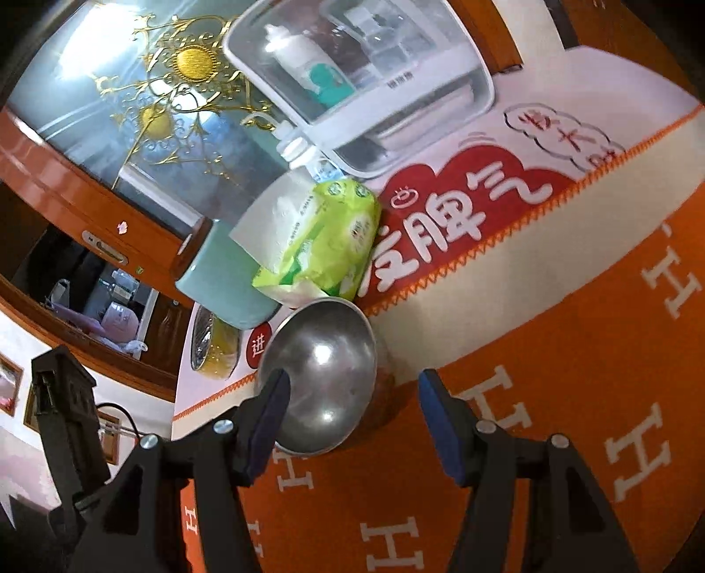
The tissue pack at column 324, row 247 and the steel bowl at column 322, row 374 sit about 10.8 centimetres from each other.
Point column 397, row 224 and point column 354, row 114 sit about 13.6 centimetres from each other.
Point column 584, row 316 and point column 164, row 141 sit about 62.9 centimetres from each other.
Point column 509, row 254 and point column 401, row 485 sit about 18.5 centimetres from each other.
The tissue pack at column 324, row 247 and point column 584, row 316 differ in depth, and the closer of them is point column 584, row 316.
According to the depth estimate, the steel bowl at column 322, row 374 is 19.9 centimetres from the camera.
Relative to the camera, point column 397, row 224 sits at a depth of 27.1 centimetres.
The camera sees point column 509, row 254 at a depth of 17.9 centimetres.
